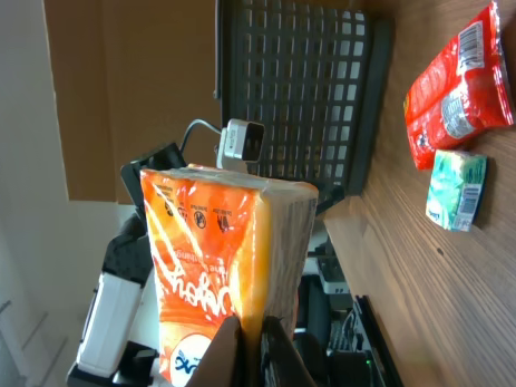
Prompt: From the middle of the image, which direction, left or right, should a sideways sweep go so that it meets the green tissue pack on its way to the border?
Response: Right

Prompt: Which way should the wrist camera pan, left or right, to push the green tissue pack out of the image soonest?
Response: Left

